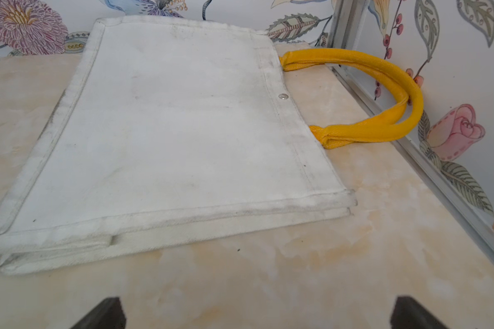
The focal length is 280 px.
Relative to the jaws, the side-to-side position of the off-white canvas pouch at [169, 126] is 88 millimeters to the left.
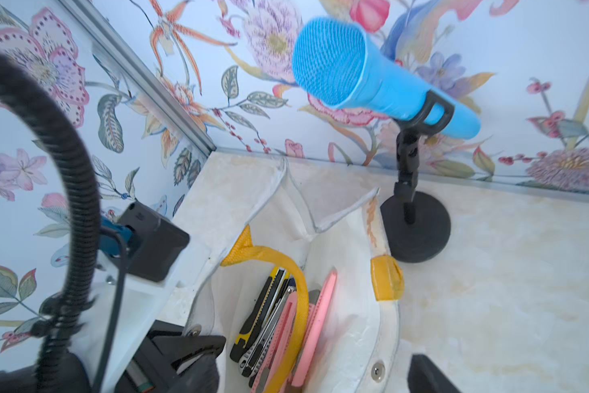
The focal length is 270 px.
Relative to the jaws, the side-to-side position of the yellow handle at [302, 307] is 15 millimeters to the left.
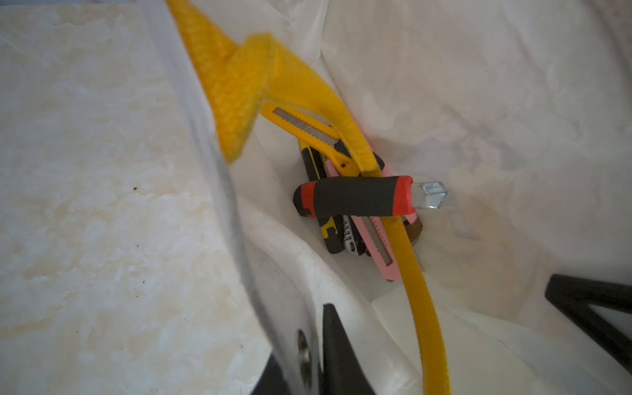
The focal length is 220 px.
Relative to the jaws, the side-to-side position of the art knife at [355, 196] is 30 millimeters to the right.
